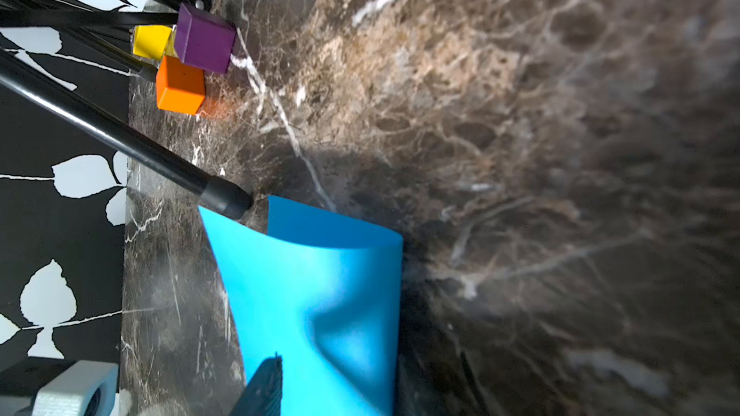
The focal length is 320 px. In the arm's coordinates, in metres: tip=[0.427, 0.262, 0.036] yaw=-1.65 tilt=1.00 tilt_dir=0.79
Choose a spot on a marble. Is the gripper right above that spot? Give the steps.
Marble: pixel (506, 80)
Where the gripper would land: (334, 369)
Gap right in the picture: about 0.044 m
Gap up in the picture: about 0.075 m
Picture right, in the arm's axes = (cos(yaw), sin(yaw)) = (cos(-1.65), sin(-1.65)) = (-0.079, -0.997)
Picture up, in the arm's axes = (-sin(yaw), cos(yaw)) = (0.997, -0.079)
Move = gap right * picture right + gap up * picture up = 0.044 * (-0.079, -0.997) + 0.075 * (0.997, -0.079) = (0.071, -0.050) m
New position = tip + move = (0.427, 0.262) + (0.071, -0.050) = (0.498, 0.212) m
Length of the move = sqrt(0.071^2 + (-0.050)^2) = 0.087 m
Lined up (within 0.02 m)? 0.087 >= 0.02, so no
